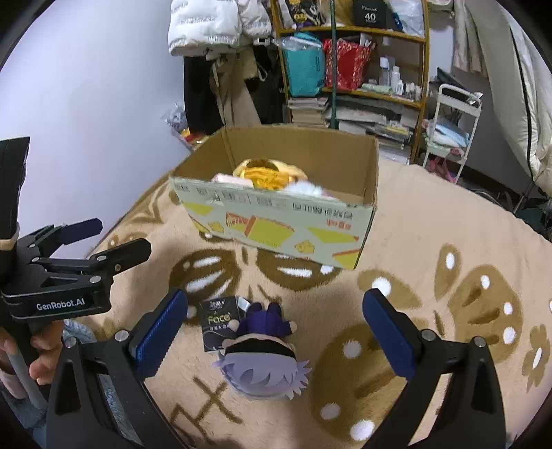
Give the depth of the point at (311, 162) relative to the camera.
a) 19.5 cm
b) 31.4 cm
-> b
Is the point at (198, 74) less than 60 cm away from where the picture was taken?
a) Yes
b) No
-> b
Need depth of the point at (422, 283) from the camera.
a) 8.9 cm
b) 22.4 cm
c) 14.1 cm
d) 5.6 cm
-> b
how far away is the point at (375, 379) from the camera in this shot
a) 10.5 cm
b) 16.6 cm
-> b
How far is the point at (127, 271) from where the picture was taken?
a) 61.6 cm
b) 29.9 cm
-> b
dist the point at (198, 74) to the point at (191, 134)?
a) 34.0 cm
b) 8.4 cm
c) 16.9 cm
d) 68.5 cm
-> a
